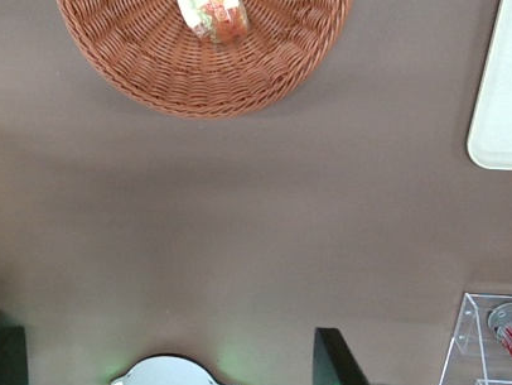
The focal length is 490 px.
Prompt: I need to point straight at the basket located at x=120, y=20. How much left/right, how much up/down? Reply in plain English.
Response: It needs 83 millimetres left and 159 millimetres up.

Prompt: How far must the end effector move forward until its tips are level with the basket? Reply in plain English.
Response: 398 millimetres from the fingertips.

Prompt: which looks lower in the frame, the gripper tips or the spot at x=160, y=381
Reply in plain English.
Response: The spot at x=160, y=381 is lower in the frame.

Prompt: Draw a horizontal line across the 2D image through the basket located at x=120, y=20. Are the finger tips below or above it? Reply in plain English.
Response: The finger tips appear below the basket located at x=120, y=20 in the 2D image.

